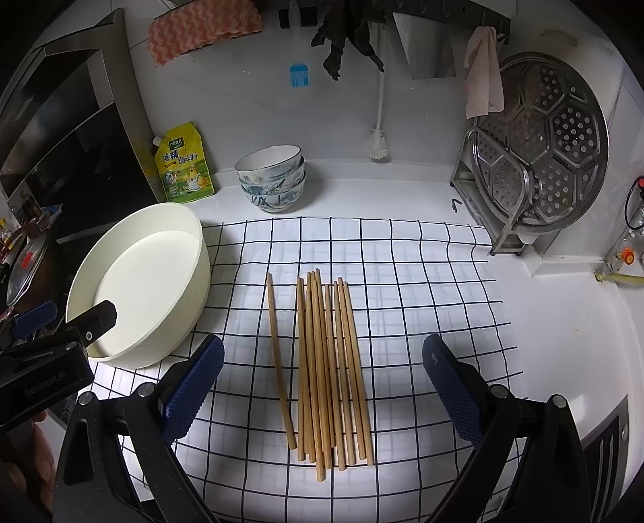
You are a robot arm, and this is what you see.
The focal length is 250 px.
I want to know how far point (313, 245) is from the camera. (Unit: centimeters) It's 37.9cm away.
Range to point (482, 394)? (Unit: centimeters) Looks like 6.2cm.
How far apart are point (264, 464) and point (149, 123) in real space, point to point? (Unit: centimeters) Straight line: 63.5cm.
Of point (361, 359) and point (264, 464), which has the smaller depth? That would be point (264, 464).
